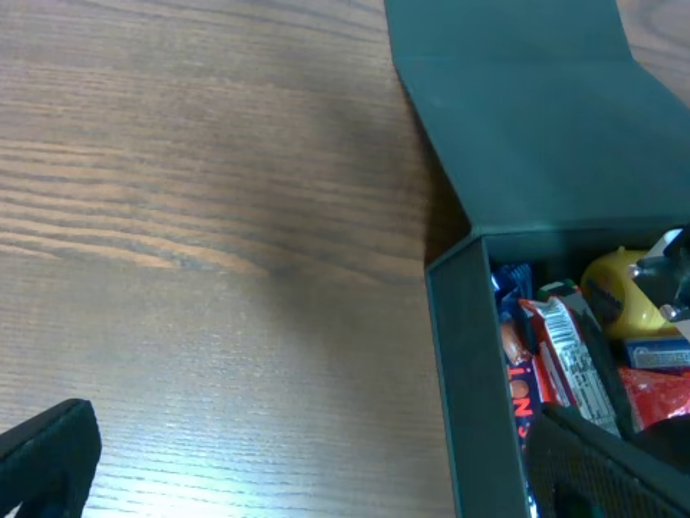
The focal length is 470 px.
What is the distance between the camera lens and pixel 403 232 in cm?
32.9

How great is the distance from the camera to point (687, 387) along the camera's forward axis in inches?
10.31

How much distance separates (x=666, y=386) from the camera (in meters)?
0.261

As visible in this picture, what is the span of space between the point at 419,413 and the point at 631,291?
0.143 metres

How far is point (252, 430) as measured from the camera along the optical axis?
281 millimetres

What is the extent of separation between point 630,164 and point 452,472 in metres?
0.218

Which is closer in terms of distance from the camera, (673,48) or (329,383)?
(329,383)

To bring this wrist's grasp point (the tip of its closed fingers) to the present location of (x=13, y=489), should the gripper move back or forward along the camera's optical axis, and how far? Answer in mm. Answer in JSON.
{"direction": "back", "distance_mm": 29}

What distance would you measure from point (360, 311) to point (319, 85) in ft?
0.558

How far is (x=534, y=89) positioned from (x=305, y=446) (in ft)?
0.961

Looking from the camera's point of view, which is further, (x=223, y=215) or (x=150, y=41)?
(x=150, y=41)

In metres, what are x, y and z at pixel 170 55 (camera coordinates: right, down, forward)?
(-0.129, -0.150, 0.334)

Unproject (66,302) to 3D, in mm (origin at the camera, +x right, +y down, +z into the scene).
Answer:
(-176, 28, 280)

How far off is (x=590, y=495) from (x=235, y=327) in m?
0.242

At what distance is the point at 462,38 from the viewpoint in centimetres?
37.8

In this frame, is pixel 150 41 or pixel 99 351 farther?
pixel 150 41

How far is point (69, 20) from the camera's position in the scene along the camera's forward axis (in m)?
0.327

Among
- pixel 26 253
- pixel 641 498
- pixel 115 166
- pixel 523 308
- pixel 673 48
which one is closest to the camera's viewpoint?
pixel 641 498

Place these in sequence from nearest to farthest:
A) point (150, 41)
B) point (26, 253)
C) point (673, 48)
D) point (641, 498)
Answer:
1. point (641, 498)
2. point (26, 253)
3. point (150, 41)
4. point (673, 48)

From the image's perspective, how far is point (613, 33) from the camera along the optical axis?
0.403m

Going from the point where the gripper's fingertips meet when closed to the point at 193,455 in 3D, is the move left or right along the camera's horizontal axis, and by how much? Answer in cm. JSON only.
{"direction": "left", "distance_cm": 8.3}

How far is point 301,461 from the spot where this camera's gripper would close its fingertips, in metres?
0.208

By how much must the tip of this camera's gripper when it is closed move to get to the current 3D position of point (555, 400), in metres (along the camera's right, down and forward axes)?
(0.113, 0.037, 0.146)

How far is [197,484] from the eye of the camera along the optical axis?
0.881ft

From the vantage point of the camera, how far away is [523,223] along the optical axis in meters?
0.254

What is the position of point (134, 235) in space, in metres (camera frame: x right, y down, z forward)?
(-0.139, -0.016, 0.298)

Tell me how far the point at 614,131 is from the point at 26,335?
399 mm
